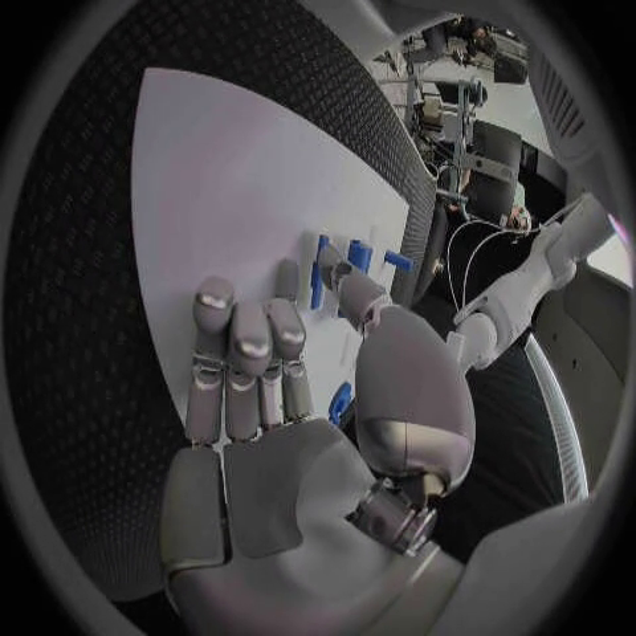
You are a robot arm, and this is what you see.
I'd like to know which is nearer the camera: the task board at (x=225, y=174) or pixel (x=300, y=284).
task board at (x=225, y=174)
